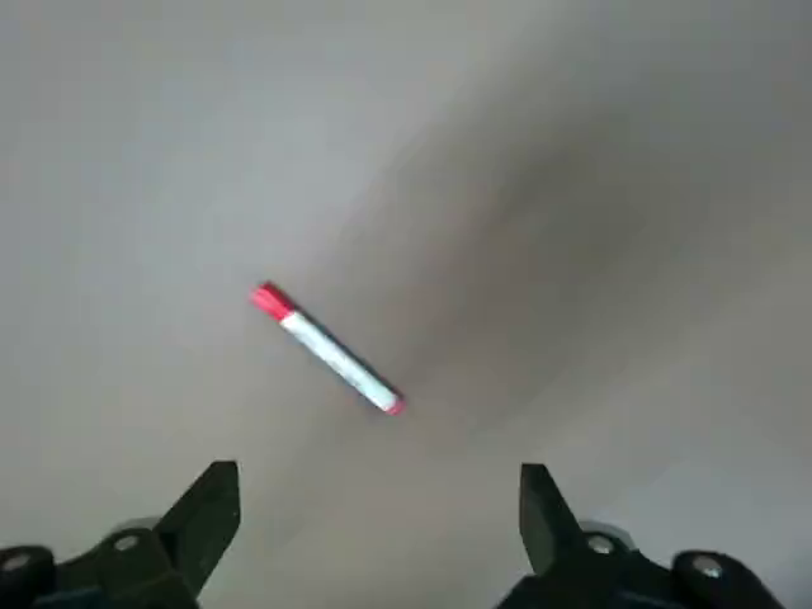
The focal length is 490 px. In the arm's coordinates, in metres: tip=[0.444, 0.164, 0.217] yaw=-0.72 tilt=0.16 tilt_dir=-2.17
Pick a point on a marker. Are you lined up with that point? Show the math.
Marker: pixel (267, 297)
Spot straight below the gripper: (395, 296)
Offset right in the picture ≈ -0.095 m
Offset up in the picture ≈ 0.002 m
Picture right, in the arm's axes = (cos(yaw), sin(yaw)) = (cos(-0.72), sin(-0.72)) = (0.752, -0.659)
Picture up, in the arm's axes = (-sin(yaw), cos(yaw)) = (0.659, 0.752)
Move = offset right · picture right + offset up · picture up = -0.095 · (0.752, -0.659) + 0.002 · (0.659, 0.752) = (-0.070, 0.064) m
Target = tip + move = (0.444, 0.164) + (-0.070, 0.064) = (0.374, 0.228) m
Distance to move = √((-0.070)² + 0.064²) = 0.095 m
Lined up (within 0.02 m)? 0.095 ≥ 0.02, so no
